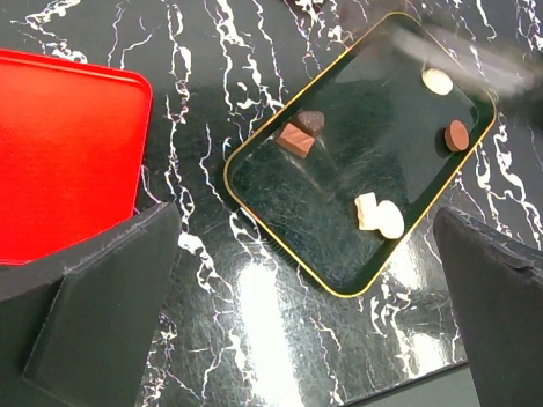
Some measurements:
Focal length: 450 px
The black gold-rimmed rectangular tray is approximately 185 mm in width.
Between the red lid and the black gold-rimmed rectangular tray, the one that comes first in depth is the red lid.
